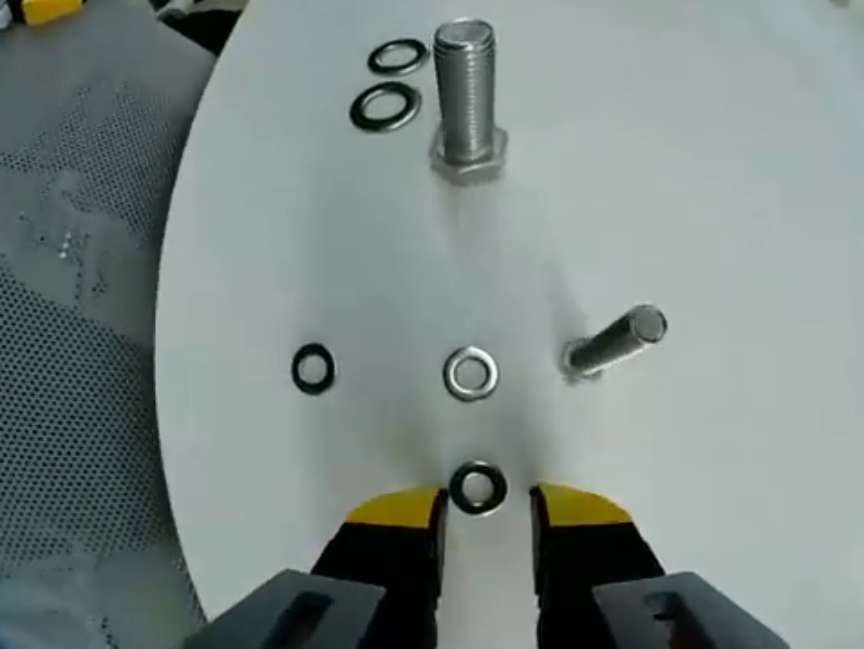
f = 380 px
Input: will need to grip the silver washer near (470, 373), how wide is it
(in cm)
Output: 1.9 centimetres
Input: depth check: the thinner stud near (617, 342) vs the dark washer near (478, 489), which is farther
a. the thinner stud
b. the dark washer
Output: b. the dark washer
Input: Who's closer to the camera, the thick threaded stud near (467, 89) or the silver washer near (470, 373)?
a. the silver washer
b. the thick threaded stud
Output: b. the thick threaded stud
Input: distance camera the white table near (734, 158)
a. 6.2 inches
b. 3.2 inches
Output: a. 6.2 inches
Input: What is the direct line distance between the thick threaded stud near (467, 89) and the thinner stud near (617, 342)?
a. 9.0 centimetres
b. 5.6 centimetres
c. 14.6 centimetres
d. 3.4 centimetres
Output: a. 9.0 centimetres
